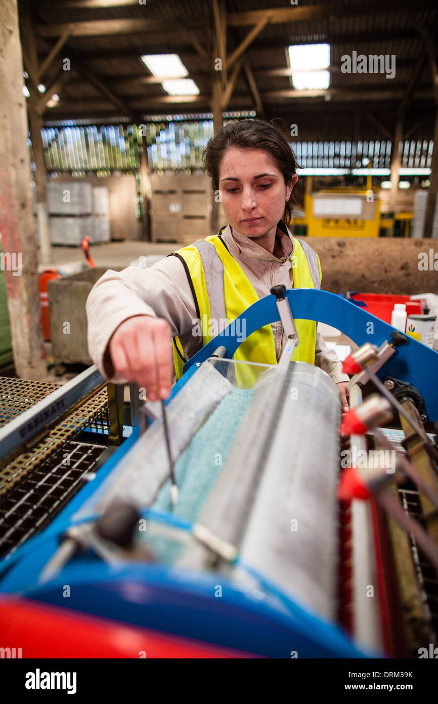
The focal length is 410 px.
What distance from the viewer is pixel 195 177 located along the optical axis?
36.2 feet

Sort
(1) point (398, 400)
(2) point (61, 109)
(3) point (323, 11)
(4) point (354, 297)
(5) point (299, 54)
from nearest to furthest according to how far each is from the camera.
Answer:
(1) point (398, 400)
(4) point (354, 297)
(3) point (323, 11)
(5) point (299, 54)
(2) point (61, 109)

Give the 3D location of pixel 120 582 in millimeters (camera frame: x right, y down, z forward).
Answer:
(-119, 278, 498)

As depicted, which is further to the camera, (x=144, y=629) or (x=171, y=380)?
(x=171, y=380)

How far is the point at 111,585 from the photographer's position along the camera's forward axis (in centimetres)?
51

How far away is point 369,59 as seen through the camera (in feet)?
29.7

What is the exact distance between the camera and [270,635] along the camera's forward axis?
1.60 ft

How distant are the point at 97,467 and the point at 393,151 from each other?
44.3 ft

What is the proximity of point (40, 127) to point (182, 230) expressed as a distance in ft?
15.0

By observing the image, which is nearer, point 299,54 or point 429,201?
point 429,201

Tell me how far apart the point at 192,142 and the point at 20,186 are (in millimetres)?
11736

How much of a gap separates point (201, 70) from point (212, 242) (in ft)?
32.7

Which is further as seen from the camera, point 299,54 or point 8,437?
point 299,54

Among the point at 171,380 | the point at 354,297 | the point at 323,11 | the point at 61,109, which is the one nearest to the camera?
the point at 171,380

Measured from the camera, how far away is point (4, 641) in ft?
1.96

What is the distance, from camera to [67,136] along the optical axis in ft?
47.6

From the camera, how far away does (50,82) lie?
8.38m

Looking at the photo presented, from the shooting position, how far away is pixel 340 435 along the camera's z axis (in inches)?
36.5

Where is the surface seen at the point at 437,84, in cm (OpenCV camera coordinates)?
(389, -477, 736)

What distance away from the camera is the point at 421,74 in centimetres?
953

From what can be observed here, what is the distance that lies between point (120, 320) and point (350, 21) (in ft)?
29.9

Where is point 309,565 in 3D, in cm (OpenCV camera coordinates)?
(12, 28, 54)

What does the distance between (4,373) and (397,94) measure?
38.7ft
